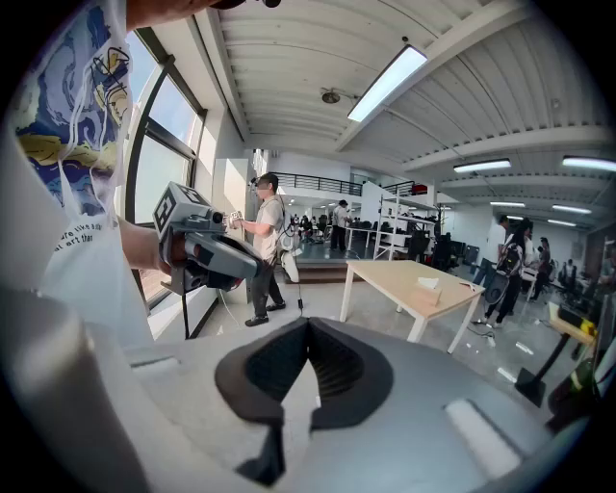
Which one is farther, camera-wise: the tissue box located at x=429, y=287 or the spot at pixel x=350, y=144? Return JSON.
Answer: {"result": "spot at pixel x=350, y=144"}
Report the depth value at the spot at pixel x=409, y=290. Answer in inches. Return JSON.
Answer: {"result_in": 34.2}
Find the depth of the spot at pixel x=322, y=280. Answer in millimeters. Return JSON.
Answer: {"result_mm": 2725}
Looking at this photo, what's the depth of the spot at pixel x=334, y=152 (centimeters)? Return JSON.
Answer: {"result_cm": 275.6}
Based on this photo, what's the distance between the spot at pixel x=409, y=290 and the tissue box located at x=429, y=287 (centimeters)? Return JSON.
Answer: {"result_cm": 18.3}
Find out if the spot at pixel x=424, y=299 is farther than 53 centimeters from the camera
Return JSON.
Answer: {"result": true}
